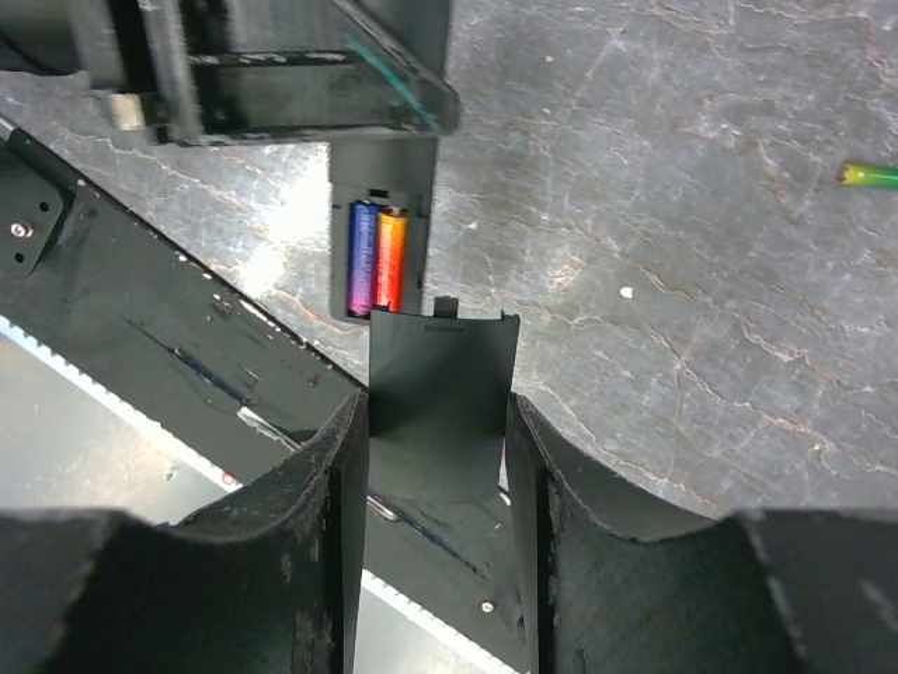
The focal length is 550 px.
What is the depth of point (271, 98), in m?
0.17
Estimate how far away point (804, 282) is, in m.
0.31
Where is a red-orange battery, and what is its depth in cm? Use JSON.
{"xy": [394, 218], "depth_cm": 19.7}
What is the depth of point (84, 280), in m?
0.35
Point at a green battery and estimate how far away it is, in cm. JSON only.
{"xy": [856, 174], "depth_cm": 28.4}
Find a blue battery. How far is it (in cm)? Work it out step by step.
Pixel: (362, 216)
Endpoints: (362, 315), (366, 203)
Apparent size = sqrt((366 - 362)^2 + (315 - 203)^2) = 112 px
Real size ≈ 4.3 cm
Distance = focal length * real size / apparent size = 550 * 4.3 / 112 = 21.1 cm
